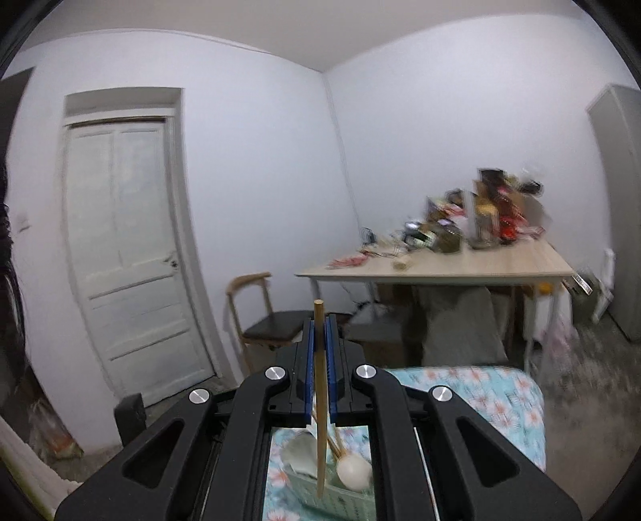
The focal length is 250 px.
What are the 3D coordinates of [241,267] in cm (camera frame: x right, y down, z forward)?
(-49.4, 1.5, 155.4)

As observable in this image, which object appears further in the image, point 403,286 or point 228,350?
point 403,286

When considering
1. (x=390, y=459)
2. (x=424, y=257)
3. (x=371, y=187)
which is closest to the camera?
(x=390, y=459)

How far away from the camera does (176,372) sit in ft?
4.611

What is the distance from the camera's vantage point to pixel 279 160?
181.6cm

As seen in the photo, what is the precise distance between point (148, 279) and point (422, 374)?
157.9cm

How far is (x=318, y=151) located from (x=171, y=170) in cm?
133.9

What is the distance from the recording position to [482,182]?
1.293m

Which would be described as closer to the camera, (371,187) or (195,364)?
(195,364)

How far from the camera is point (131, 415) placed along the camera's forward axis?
0.211 metres

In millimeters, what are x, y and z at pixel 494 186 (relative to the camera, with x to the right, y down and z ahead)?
(1148, -508, 1238)

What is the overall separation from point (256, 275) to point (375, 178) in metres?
1.471

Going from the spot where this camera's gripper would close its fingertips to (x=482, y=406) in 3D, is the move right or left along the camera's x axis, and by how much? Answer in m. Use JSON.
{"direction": "right", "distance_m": 0.371}

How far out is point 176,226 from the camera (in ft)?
4.713

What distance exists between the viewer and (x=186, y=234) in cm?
139.4

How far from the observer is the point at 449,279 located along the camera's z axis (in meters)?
0.768

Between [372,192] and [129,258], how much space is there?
7.007ft

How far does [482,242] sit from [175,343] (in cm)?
193.9

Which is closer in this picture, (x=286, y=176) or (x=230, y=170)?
(x=230, y=170)

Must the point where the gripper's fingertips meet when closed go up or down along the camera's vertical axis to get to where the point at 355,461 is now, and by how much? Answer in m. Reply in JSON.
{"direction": "down", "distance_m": 0.221}

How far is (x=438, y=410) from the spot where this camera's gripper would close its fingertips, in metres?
0.080

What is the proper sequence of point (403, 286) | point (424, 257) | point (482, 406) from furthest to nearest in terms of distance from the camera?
point (403, 286), point (424, 257), point (482, 406)

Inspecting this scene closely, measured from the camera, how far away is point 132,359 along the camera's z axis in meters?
1.172

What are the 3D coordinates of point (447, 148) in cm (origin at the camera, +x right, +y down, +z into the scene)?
(109.2, -97.7, 170.3)

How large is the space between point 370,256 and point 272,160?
108.0 cm

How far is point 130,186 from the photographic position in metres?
1.212

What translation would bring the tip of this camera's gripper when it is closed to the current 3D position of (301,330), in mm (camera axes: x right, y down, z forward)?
(-94, 329, 1222)
